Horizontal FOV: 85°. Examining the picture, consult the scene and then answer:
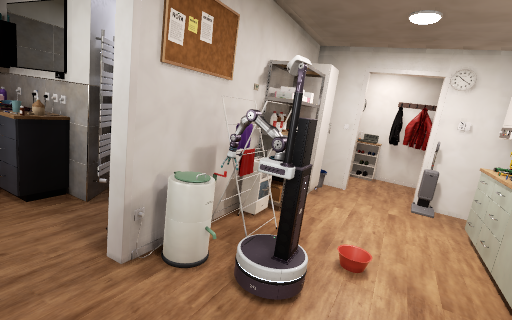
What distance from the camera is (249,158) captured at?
8.718 ft

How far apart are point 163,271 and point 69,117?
2030mm

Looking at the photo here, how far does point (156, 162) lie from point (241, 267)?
0.988 metres

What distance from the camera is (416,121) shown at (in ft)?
18.235

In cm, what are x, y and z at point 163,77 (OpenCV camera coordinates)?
(-66.2, -59.0, 198.6)

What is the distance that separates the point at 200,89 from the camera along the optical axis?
2.359m

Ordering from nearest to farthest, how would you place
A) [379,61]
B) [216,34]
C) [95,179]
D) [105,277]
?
1. [105,277]
2. [216,34]
3. [95,179]
4. [379,61]

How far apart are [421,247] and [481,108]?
238.8 cm

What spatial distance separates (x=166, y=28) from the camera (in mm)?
1893

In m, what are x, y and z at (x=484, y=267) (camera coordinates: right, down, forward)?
(2.243, 1.055, 2.726)

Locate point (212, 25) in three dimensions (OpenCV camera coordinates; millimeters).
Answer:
(-361, -1115, 2302)

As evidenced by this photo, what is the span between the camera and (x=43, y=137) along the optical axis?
2758mm

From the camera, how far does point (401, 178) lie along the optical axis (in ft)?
19.574

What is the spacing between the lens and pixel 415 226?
3.594 m

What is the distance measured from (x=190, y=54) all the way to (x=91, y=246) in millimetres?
1683

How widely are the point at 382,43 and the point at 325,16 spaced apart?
4.412ft

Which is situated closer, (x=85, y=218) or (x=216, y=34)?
(x=216, y=34)

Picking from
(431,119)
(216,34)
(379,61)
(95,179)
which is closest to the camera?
(216,34)

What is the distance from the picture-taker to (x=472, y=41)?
3.570 m

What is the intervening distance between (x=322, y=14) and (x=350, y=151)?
233.5 cm

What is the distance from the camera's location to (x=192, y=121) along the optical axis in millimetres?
2354

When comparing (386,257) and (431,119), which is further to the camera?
(431,119)

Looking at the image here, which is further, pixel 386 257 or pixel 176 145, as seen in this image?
pixel 386 257
